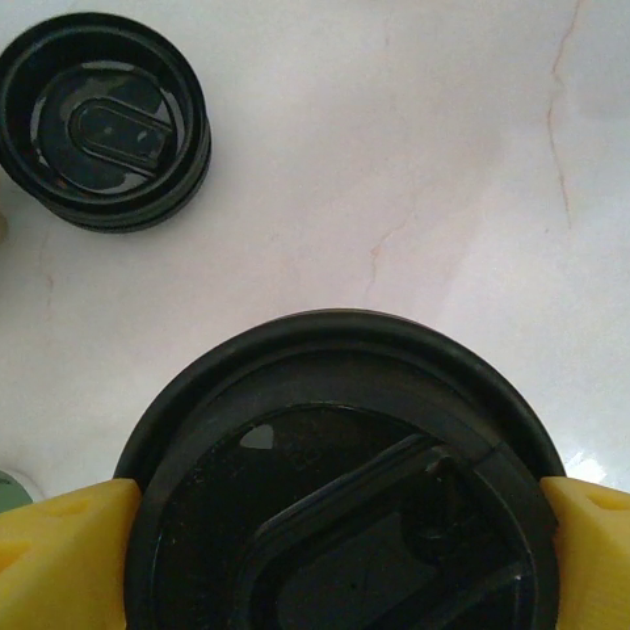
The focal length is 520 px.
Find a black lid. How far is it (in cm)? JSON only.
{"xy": [97, 125], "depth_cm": 23.5}
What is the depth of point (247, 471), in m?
0.081
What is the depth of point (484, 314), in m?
0.259
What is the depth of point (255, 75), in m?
0.272
